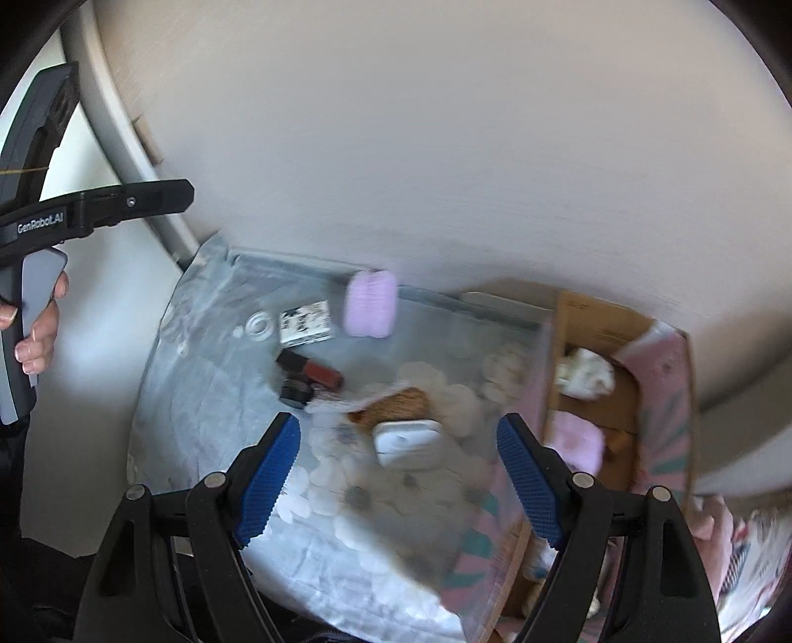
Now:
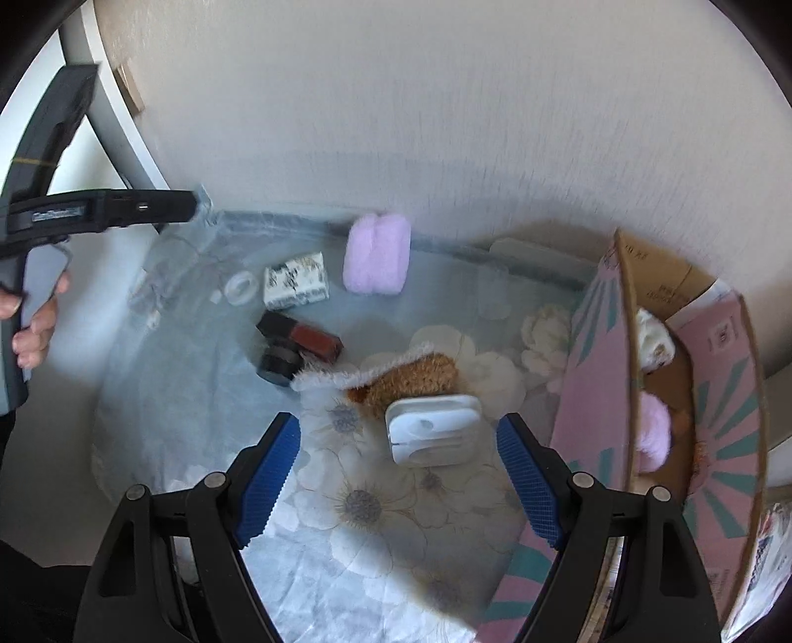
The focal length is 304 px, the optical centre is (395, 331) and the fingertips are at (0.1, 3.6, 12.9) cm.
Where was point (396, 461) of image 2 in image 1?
[382, 465]
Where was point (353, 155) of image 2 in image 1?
[349, 222]
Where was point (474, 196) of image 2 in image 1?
[448, 258]
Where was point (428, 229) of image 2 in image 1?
[412, 282]
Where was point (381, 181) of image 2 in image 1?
[373, 243]
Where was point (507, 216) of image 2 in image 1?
[474, 274]
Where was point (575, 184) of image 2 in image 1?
[530, 251]
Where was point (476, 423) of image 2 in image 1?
[440, 439]
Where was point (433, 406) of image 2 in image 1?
[408, 427]
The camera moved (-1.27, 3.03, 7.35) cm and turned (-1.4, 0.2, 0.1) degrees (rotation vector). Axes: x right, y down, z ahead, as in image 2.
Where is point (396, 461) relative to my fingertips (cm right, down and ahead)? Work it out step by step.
Match in image 1: (382, 465)
Lens distortion: too large to triangulate
Depth ≈ 19.1 cm
Right of the camera ≈ 0.1 cm
Down from the camera ≈ 8.7 cm
Offset = (right, down, depth) - fingertips = (0.1, 8.7, 19.1) - (0.1, 3.6, 12.9) = (0.0, 5.1, 6.2) cm
Is that point where the fingertips would close? no
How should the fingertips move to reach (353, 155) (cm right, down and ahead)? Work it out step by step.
Match in image 1: (349, 222)
Lens distortion: too large to triangulate
Depth ≈ 22.3 cm
Right of the camera ≈ -3.5 cm
Down from the camera ≈ -14.9 cm
Offset = (right, down, depth) - fingertips = (-3.5, -14.9, 22.3) - (0.1, 3.6, 12.9) = (-3.6, -18.5, 9.4) cm
Is that point where the fingertips would close? no
